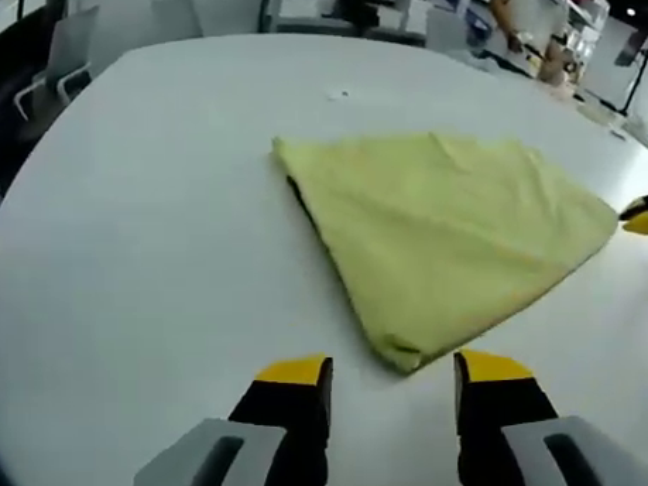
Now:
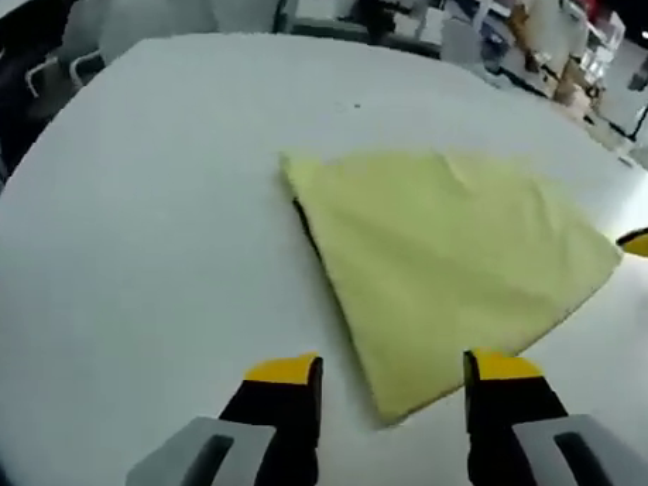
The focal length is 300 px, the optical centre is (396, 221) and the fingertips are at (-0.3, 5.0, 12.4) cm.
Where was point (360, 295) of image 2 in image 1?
[358, 263]
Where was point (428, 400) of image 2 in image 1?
[433, 359]
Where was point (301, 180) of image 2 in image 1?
[295, 161]
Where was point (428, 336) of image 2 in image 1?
[430, 300]
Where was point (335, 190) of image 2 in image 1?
[329, 169]
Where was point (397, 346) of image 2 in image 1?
[397, 309]
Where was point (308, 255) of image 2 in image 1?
[304, 228]
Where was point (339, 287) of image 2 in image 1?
[336, 253]
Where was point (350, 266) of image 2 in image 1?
[347, 237]
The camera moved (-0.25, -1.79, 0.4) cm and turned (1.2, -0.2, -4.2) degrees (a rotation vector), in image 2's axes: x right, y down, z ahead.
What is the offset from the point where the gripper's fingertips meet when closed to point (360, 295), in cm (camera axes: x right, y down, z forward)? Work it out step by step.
In image 1: (358, 263)
Lens distortion: too large to triangulate
Depth ≈ 17.4 cm
Right of the camera ≈ -2.2 cm
Down from the camera ≈ 4.5 cm
From the fingertips = (right, down, depth) - fingertips = (-2.2, 4.5, 17.4) - (-0.3, 5.0, 12.4) = (-1.9, -0.5, 5.0) cm
If I closed now, would that point be between the fingertips? no
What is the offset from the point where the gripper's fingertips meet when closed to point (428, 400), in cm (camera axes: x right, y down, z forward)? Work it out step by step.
In image 1: (433, 359)
Lens distortion: too large to triangulate
Depth ≈ 14.0 cm
Right of the camera ≈ 1.7 cm
Down from the camera ≈ 9.6 cm
From the fingertips = (right, down, depth) - fingertips = (1.7, 9.6, 14.0) - (-0.3, 5.0, 12.4) = (2.0, 4.6, 1.6) cm
If I closed now, would that point be between the fingertips? no
